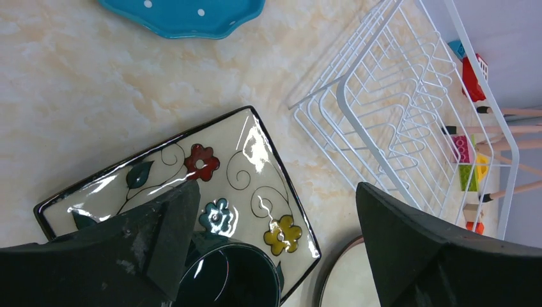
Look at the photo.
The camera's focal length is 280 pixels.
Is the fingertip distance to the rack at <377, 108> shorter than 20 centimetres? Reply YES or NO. NO
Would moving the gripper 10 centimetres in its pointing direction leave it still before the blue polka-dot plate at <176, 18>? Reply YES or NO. YES
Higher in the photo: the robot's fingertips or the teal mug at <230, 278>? The robot's fingertips
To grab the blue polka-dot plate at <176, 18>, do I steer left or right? Left
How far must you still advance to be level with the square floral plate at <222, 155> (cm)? 10.4 centimetres
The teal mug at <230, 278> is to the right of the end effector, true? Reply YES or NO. NO
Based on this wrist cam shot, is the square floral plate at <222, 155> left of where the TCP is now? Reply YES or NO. YES
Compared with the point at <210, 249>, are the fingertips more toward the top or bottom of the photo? Top
